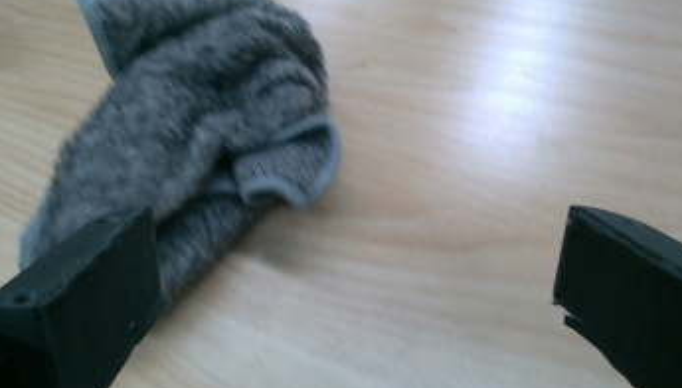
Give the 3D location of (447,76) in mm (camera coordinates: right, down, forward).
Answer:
(66, -73, 269)

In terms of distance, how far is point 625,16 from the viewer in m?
0.316

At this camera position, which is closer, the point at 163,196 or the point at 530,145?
the point at 163,196

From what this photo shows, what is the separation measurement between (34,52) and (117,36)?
0.172 metres

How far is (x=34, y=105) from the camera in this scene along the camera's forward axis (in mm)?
248

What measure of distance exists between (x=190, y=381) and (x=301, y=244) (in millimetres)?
69

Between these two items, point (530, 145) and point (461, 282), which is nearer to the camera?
point (461, 282)

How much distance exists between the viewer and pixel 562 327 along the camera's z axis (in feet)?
0.548

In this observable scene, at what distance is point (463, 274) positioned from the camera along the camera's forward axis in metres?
0.181

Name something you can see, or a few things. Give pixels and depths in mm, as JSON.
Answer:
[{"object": "cloth", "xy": [202, 123], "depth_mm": 174}]

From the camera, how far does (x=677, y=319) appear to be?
0.216ft

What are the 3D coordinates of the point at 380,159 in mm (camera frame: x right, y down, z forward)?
(20, -18, 222)

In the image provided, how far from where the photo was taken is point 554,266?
184 mm

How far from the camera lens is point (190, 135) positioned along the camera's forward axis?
170 mm

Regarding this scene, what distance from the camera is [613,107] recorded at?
0.251 m

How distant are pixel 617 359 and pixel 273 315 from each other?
0.391 feet

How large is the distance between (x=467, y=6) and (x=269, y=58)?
0.675 feet
